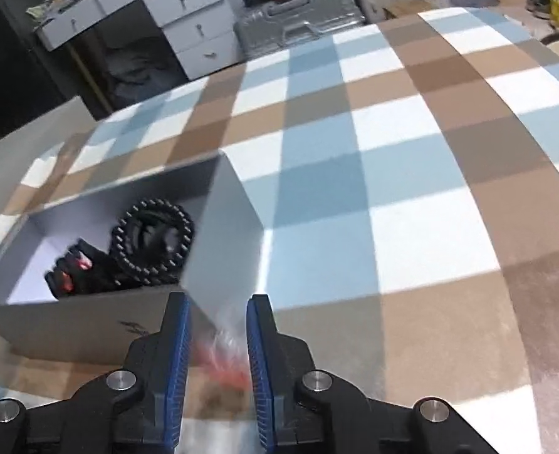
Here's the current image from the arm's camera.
> Depth estimate for the point at (1,76), please.
162.5 centimeters.
> what is distance of the point at (499,60) to the camera
30.0 centimeters.
> Is the point at (1,339) farther from the camera than the point at (17,373)? Answer yes or no.
Yes.
> What depth does the camera see the point at (504,79) at?
27.7 centimeters.
> Of the point at (457,270) and the point at (266,247), which one is farther from the camera?
The point at (266,247).
> What's the straight distance from the point at (499,60) over to the point at (266,247)?
28.4 centimeters.
